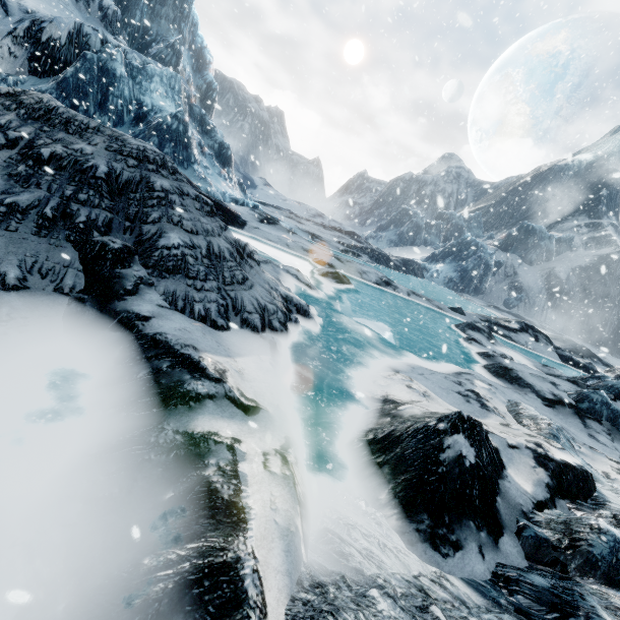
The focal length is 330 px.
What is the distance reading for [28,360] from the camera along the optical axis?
2188 mm

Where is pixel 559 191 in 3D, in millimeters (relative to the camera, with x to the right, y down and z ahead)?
(38553, -18286, 49910)

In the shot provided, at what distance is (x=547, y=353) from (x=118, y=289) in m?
14.9

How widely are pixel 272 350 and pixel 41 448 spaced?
206cm

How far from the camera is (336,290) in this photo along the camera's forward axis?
27.6 ft

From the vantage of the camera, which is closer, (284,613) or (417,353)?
(284,613)

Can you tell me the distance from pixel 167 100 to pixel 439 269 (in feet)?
88.1

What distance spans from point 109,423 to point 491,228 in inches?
2307

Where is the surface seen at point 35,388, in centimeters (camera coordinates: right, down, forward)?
(-173, 50, 206)

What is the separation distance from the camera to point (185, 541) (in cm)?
140

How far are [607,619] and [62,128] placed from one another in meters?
6.16

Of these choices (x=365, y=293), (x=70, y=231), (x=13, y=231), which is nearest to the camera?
(x=13, y=231)

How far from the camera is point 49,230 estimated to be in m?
3.03

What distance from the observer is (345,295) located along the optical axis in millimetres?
8642

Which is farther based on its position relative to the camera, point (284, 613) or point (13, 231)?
point (13, 231)

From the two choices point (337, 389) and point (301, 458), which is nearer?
point (301, 458)

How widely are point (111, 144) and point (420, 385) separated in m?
4.81

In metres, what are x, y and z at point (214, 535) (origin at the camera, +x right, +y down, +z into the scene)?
(-0.41, 0.98, 1.43)

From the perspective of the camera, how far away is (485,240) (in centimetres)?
4770

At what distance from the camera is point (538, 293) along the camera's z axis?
1306 inches

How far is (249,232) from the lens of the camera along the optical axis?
36.6ft

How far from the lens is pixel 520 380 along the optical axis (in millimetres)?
5961

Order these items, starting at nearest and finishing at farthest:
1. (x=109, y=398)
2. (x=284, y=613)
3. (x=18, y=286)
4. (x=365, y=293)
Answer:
(x=284, y=613), (x=109, y=398), (x=18, y=286), (x=365, y=293)
